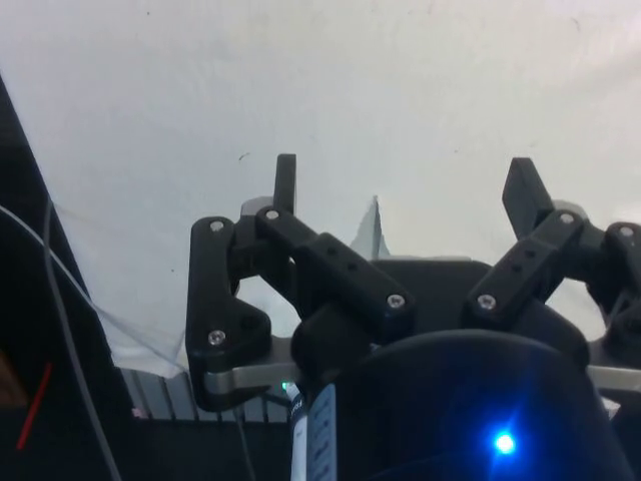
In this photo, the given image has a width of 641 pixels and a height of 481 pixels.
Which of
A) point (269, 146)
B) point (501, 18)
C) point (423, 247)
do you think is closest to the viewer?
point (501, 18)

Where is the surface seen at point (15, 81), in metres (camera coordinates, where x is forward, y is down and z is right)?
(0.608, -0.168, -0.303)

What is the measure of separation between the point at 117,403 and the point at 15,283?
0.973 feet

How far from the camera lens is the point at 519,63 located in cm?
57.4

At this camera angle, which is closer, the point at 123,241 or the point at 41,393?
the point at 123,241

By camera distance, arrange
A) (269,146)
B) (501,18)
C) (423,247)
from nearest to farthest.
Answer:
(501,18)
(269,146)
(423,247)

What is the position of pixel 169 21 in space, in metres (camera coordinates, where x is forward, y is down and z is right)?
(0.556, -0.208, -0.138)

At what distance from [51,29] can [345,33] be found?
27.1 cm

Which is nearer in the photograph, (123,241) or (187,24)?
(187,24)

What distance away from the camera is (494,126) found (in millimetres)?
624

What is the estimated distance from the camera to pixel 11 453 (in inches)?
40.82

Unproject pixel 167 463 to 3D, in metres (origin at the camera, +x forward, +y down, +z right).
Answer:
(1.049, 0.363, -0.264)

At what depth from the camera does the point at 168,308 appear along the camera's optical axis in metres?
0.850

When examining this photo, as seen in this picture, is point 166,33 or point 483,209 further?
point 483,209

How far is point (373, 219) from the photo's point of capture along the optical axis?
0.718m

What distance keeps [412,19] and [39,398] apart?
91.7 cm

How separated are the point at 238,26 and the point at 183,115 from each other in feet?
0.383

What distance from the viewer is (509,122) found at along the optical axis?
0.619 metres

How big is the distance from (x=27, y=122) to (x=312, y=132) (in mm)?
298

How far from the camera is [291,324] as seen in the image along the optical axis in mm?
821

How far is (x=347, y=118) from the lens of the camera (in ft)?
2.041

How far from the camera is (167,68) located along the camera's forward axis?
0.590m

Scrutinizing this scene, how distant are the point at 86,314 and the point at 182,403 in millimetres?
241
